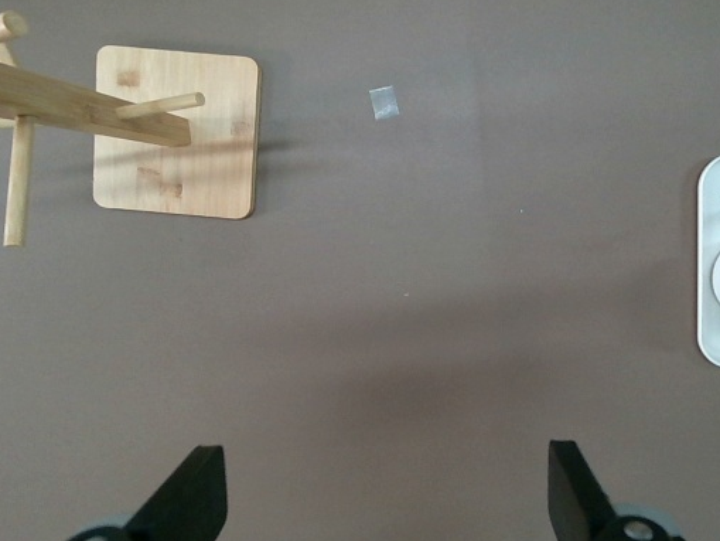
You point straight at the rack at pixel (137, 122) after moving 23 centimeters to the left and 14 centimeters up.
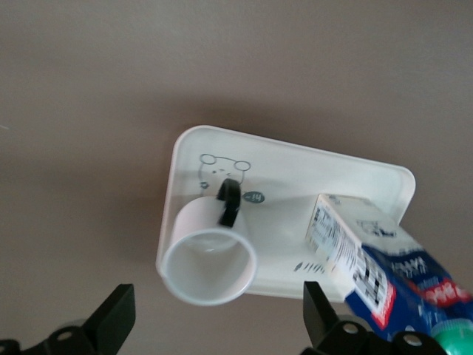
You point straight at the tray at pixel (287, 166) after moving 7 centimeters to the right and 6 centimeters up.
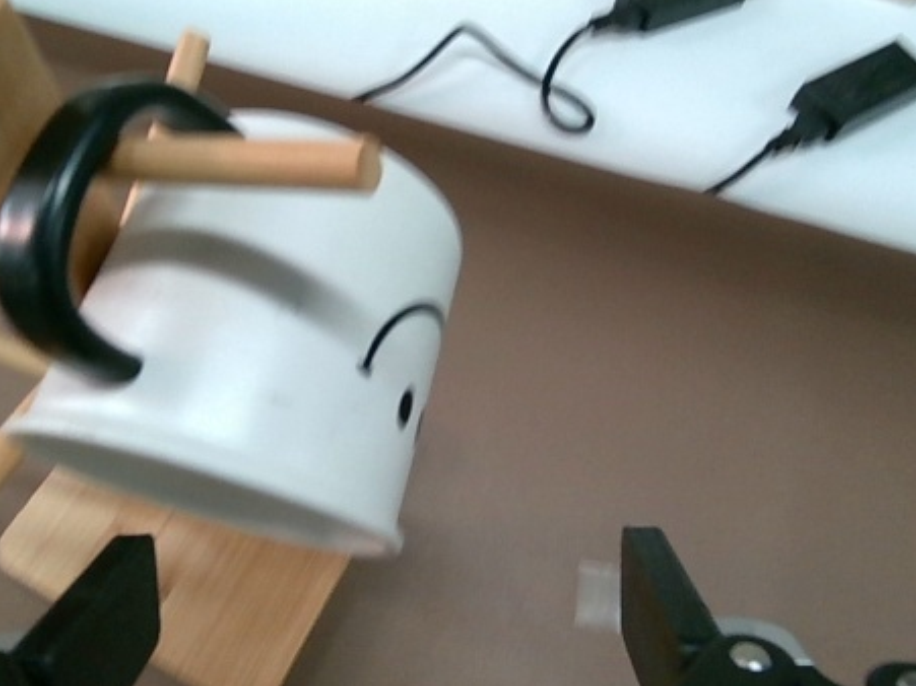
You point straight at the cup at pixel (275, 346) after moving 2 centimeters to the left and 4 centimeters up.
